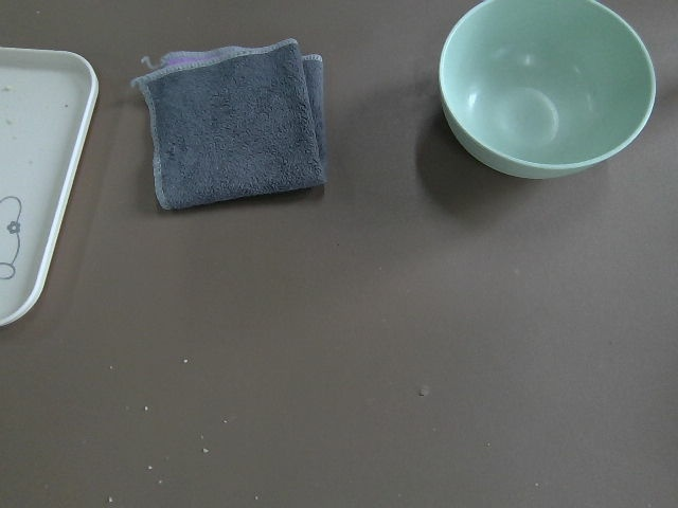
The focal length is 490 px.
Need to know the nearer one: the spot at pixel (360, 23) or the spot at pixel (406, 288).
The spot at pixel (406, 288), it seems.

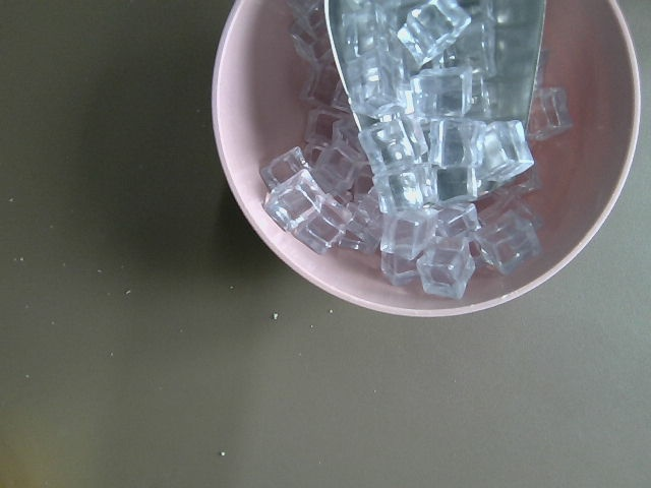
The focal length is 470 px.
Need to know the nearer one: the spot at pixel (492, 150) or the spot at pixel (541, 466).
The spot at pixel (492, 150), it seems.

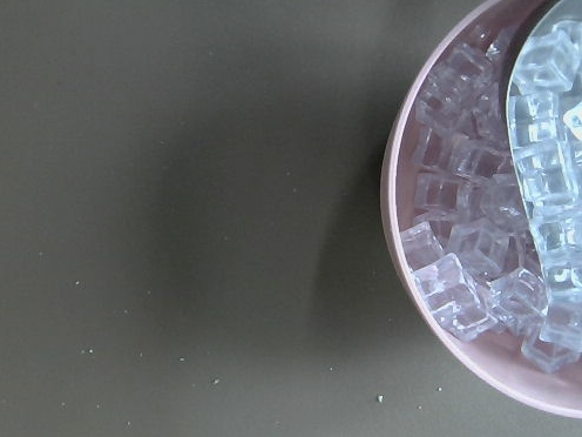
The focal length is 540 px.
Need to know the nearer one: the spot at pixel (541, 262) or the spot at pixel (264, 298).
The spot at pixel (541, 262), it seems.

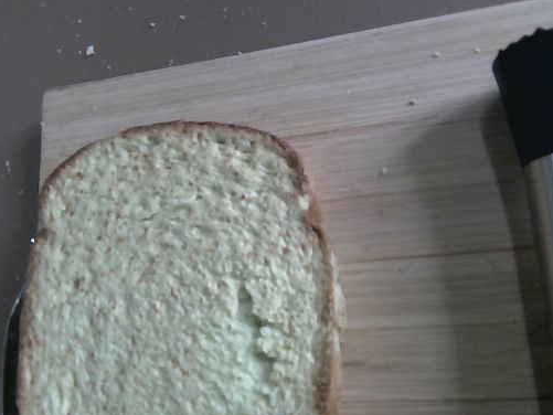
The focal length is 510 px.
Need to know the nearer one: the spot at pixel (49, 0) or the spot at pixel (489, 230).
The spot at pixel (489, 230), it seems.

